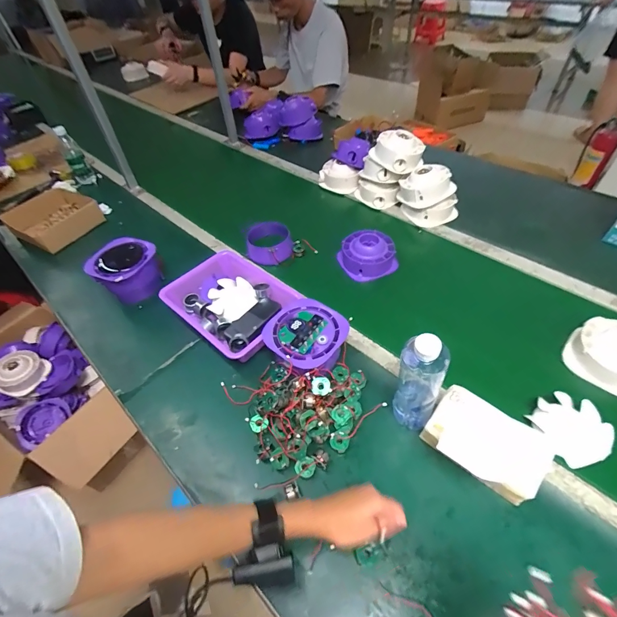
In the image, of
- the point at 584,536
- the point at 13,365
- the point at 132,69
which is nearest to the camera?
the point at 584,536

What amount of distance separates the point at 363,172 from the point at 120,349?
0.84 meters

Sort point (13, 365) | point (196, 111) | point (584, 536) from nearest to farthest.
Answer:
point (584, 536) → point (13, 365) → point (196, 111)

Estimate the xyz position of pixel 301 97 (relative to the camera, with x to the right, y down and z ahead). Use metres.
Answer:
(-0.027, -0.812, 1.311)

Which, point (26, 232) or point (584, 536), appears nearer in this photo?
point (584, 536)

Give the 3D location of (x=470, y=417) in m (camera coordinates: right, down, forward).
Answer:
(0.253, 0.169, 0.531)

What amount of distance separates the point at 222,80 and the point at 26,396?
130.3 cm

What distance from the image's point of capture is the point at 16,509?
265 millimetres

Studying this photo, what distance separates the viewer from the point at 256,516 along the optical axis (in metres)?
0.39

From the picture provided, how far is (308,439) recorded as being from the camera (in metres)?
0.57

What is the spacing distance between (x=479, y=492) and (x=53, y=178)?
1.75m

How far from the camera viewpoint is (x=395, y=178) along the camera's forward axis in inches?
38.22

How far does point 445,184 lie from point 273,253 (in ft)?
1.63

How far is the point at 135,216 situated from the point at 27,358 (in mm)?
612

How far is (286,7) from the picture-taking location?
125.5 cm

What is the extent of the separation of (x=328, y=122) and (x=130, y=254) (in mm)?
1021

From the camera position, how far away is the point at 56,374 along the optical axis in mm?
1209

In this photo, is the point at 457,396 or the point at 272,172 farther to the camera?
the point at 272,172

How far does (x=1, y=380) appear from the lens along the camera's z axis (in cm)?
109.1

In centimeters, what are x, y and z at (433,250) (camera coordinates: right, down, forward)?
(35.8, -16.5, 97.4)

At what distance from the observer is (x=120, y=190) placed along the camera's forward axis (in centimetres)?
124.8

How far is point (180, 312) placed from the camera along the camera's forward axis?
771mm

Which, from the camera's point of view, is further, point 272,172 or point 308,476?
point 272,172
